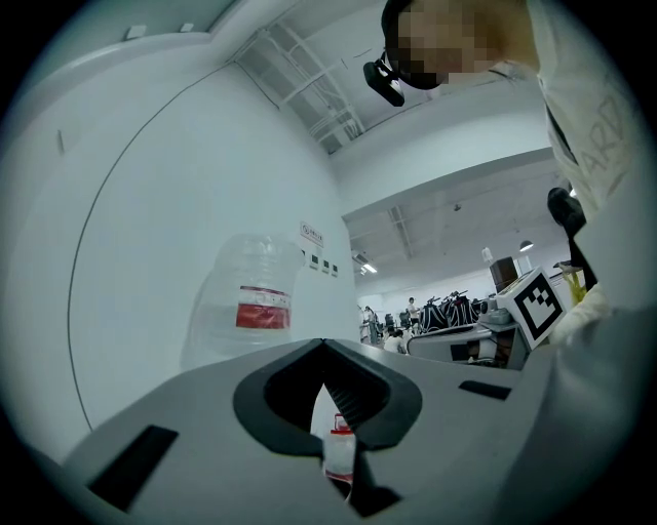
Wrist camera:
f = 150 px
Query: Find a bottle. Give the pixel, then the depth in cm.
Result: [257, 298], 36.3 centimetres
